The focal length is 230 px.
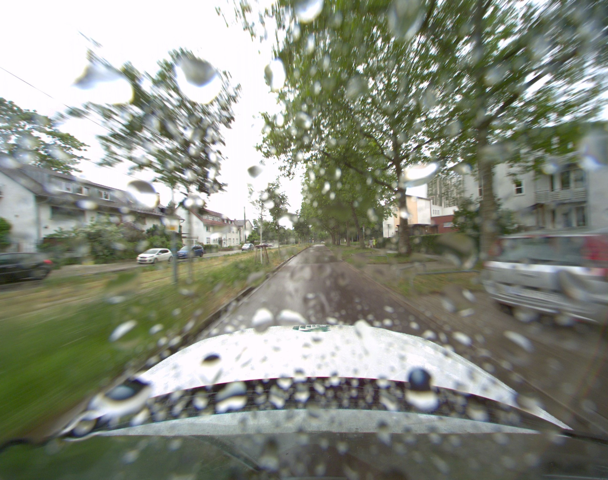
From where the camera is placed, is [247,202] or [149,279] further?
[247,202]

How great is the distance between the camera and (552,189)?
680 inches

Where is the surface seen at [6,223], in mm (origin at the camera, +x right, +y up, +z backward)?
(-26818, 1293, -20218)

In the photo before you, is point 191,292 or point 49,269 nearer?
point 191,292

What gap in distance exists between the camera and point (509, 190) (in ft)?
67.5

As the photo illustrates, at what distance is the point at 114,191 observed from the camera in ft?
94.0

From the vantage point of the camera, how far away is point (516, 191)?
2022 cm

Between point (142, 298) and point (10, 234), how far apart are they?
2756cm

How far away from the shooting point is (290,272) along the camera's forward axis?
36.5ft

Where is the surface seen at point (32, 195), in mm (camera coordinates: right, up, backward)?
(-24612, 3794, -20280)

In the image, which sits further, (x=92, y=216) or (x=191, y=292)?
(x=92, y=216)

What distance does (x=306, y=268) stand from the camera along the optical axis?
12.8 meters

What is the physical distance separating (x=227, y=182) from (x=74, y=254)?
91.5 ft

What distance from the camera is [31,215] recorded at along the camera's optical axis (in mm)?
20311

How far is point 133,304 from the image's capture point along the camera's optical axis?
4280 mm

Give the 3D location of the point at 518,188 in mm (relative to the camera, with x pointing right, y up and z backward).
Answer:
(20547, 4833, -22288)

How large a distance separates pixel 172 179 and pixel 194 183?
58.4 inches

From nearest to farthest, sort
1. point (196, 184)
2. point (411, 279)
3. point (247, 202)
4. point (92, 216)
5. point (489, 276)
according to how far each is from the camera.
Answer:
point (489, 276) < point (196, 184) < point (411, 279) < point (247, 202) < point (92, 216)

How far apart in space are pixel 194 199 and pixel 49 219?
2622cm

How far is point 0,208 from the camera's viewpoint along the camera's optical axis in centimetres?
2040

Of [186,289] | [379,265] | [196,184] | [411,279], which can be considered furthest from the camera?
[379,265]

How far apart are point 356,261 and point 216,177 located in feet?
35.7

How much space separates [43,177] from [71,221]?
4.48 m
